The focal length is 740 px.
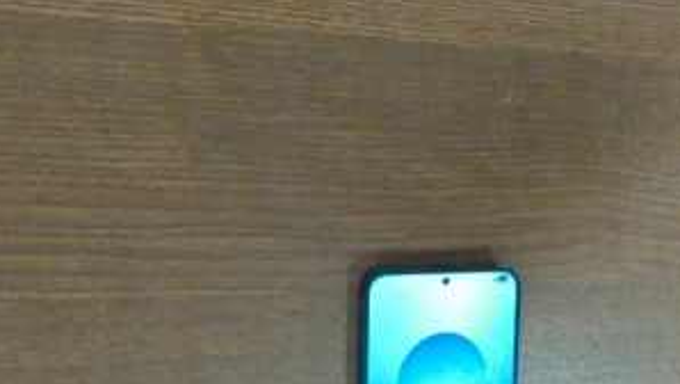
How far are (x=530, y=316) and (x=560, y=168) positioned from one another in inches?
2.80

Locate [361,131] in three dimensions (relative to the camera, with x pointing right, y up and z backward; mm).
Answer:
(9, 25, -316)

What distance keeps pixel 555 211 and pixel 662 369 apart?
0.107 meters

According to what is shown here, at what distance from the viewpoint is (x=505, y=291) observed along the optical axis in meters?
0.329

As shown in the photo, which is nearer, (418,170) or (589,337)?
(418,170)

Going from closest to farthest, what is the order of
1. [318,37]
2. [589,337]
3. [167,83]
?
[167,83] → [318,37] → [589,337]

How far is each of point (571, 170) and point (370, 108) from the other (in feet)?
0.350

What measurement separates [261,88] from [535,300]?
0.162 metres

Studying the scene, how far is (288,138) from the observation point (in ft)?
1.000

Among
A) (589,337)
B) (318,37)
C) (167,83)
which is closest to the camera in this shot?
(167,83)

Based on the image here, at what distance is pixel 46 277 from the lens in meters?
0.269

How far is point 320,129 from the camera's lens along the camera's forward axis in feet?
1.017

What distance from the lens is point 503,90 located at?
0.342m

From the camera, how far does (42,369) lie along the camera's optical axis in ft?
0.880

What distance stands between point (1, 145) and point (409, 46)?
0.555 ft

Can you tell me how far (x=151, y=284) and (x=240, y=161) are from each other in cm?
6.0

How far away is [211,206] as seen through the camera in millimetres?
292

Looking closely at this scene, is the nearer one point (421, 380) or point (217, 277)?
point (217, 277)

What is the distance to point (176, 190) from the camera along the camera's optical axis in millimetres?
287

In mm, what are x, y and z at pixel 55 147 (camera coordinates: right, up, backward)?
(-105, 16, -271)

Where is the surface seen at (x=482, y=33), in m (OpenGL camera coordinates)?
(0.063, 0.070, -0.338)

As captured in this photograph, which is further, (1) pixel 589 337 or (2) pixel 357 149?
(1) pixel 589 337

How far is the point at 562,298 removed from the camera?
1.165 ft
